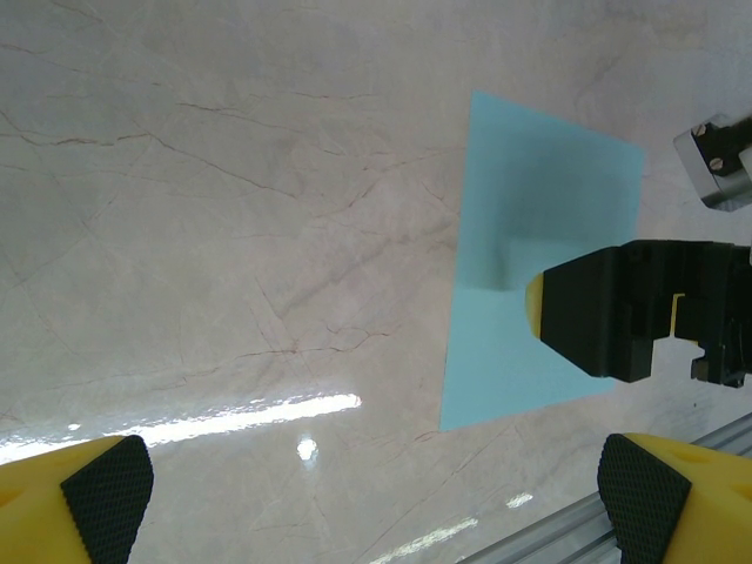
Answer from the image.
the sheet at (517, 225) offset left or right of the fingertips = right 9.0 cm
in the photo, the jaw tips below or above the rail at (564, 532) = above
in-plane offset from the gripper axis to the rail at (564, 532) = right 15.4 cm, down 26.4 cm
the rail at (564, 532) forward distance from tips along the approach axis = 17.0 cm
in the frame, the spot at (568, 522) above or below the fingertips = below
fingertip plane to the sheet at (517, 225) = 19.8 cm
